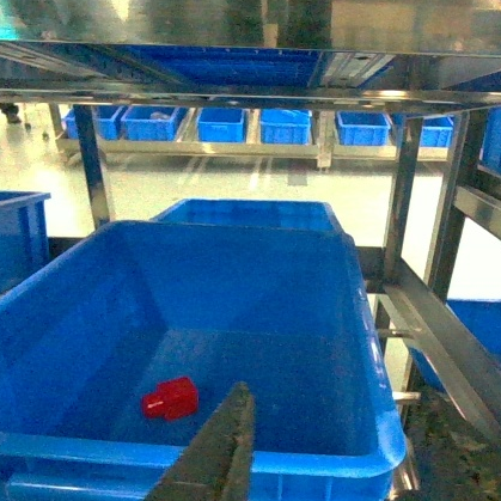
Question: If the robot turned its wrist camera as little as possible so that the small glossy red plastic brick located at column 173, row 401 just slipped out of view, would it turn left or right?
Answer: right

Question: Which side, right or left, should the arm veer to deliberately nudge the small glossy red plastic brick located at column 173, row 401?
Answer: left

